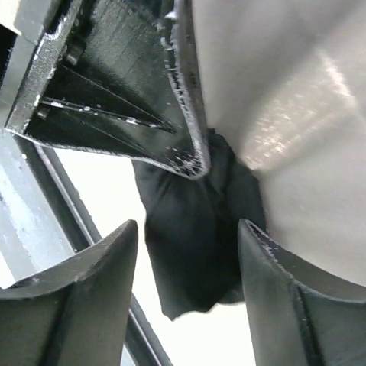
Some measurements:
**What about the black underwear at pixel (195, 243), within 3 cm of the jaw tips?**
yes

